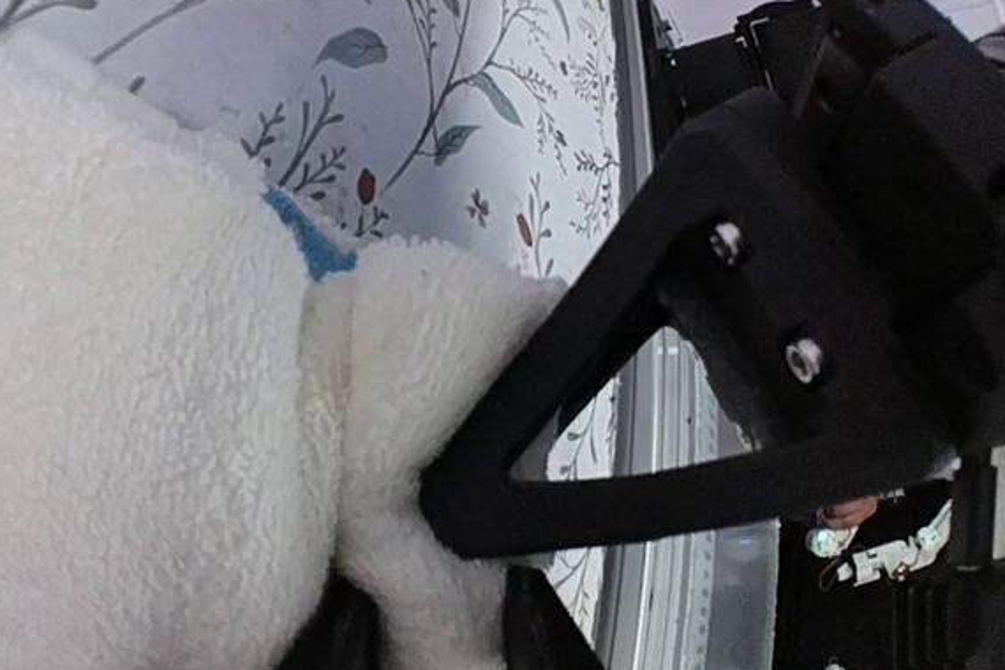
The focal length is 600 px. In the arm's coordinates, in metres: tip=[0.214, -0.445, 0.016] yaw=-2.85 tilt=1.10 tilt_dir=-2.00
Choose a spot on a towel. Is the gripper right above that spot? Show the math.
Towel: at (168, 402)
Spot straight below the gripper: (437, 593)
Offset right in the image ≈ -0.050 m
Offset up in the image ≈ 0.029 m
Image right, in the arm's axes = (cos(yaw), sin(yaw)) = (cos(-2.85), sin(-2.85)) = (-0.958, -0.287)
Image up, in the arm's axes = (-sin(yaw), cos(yaw)) = (0.287, -0.958)
Move = offset right × image right + offset up × image up = -0.050 × (-0.958, -0.287) + 0.029 × (0.287, -0.958) = (0.056, -0.013) m
New position = tip + move = (0.214, -0.445) + (0.056, -0.013) = (0.270, -0.458) m
Length of the move = √(0.056² + (-0.013)²) = 0.057 m
Lined up (within 0.02 m)? 0.057 ≥ 0.02, so no
